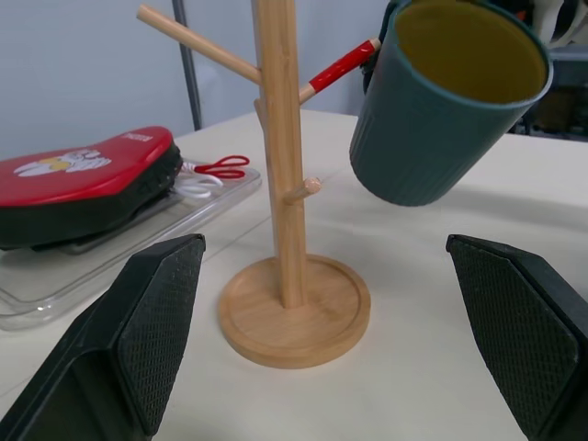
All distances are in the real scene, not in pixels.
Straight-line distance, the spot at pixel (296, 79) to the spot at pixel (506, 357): 181mm.
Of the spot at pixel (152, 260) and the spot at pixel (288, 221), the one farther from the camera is the spot at pixel (288, 221).
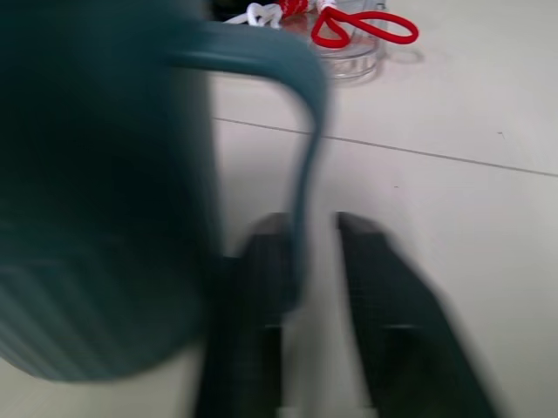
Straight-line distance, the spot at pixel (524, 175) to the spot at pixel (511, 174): 6mm.
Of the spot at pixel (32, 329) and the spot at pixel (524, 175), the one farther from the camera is the spot at pixel (524, 175).
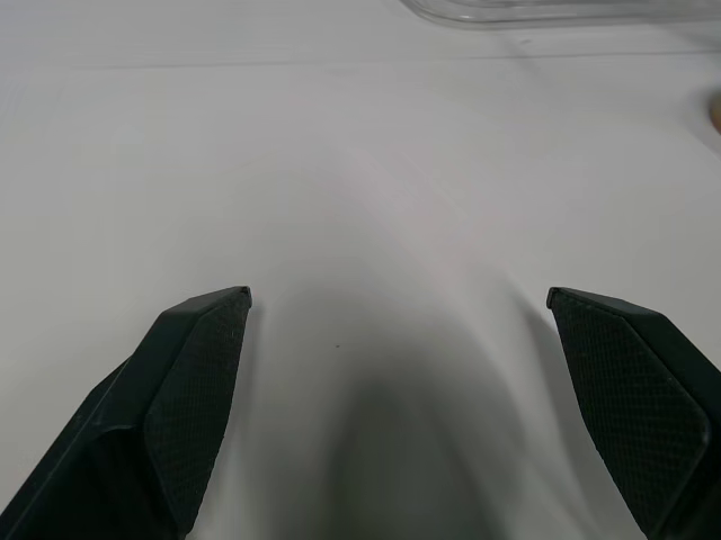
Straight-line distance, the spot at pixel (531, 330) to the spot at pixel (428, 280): 31mm.
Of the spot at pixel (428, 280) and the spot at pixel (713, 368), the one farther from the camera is the spot at pixel (428, 280).
